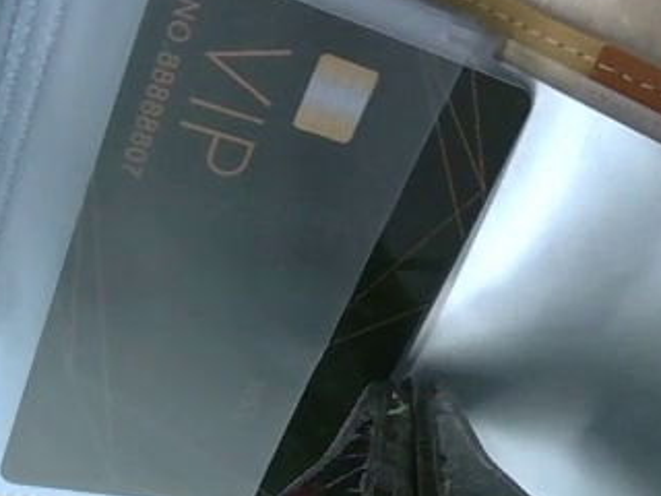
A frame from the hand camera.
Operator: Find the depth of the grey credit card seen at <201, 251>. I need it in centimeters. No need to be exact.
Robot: About 13 centimeters
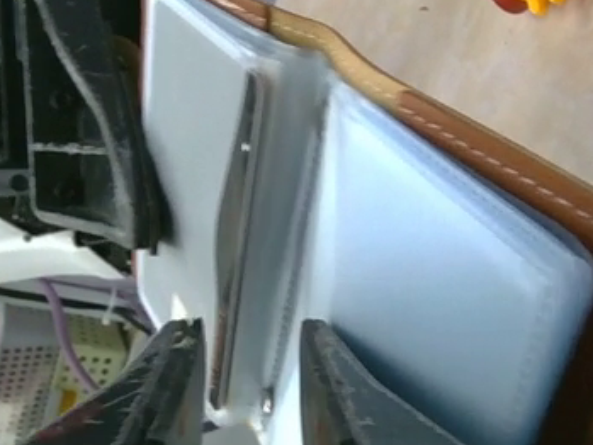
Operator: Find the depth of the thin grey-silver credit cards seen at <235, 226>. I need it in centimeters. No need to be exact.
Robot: About 14 centimeters
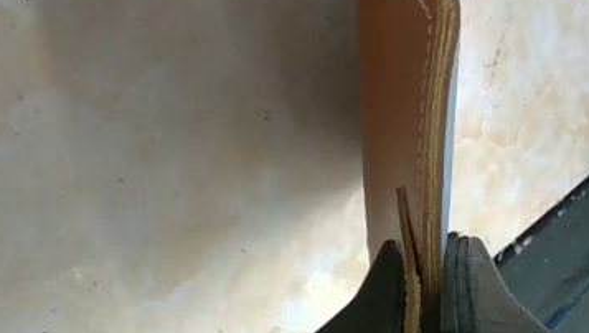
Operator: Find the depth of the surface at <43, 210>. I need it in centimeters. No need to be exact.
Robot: About 18 centimeters
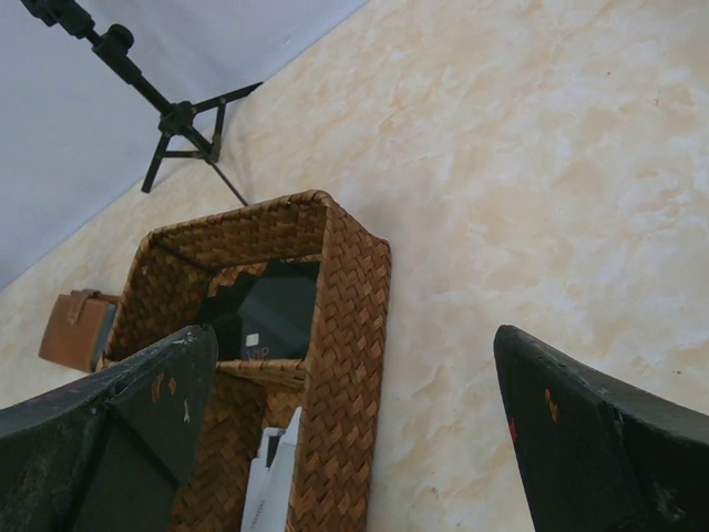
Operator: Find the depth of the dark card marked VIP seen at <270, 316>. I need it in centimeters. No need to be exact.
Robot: About 36 centimeters
